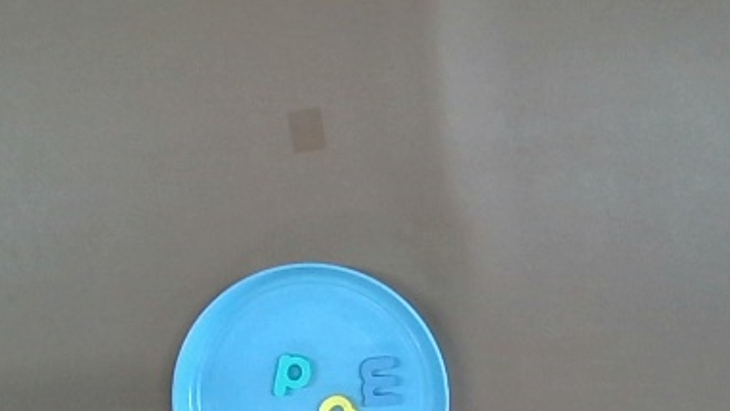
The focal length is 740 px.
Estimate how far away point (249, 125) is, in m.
0.54
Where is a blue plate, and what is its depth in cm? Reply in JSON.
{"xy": [308, 394], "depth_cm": 54.7}
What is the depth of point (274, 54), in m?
0.53
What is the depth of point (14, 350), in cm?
55.4
